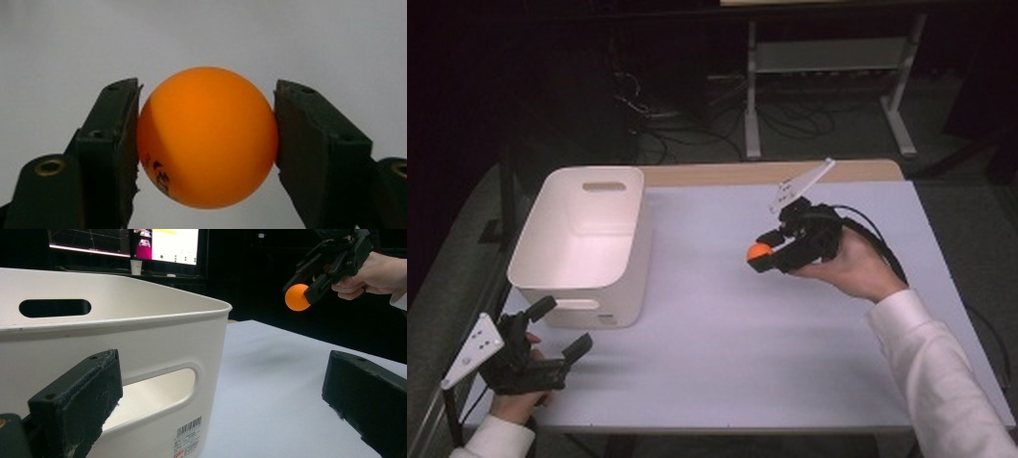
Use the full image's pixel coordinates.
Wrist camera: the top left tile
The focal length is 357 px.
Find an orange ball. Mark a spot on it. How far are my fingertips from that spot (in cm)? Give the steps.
Where the fingertips would meet: at (199, 100), depth ~ 11.2 cm
Orange ball: at (207, 134), depth ~ 7.2 cm
Forward = object depth - fingertip depth = 7.2 - 11.2 = -4.0 cm
Right of the fingertips ~ -0.2 cm
Down from the fingertips ~ 0.5 cm
Distance = sqrt(forward**2 + right**2 + down**2) = sqrt((-4.0)**2 + (-0.2)**2 + 0.5**2) = 4.0 cm
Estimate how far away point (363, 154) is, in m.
0.068
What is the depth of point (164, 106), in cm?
7.9
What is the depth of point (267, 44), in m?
0.291
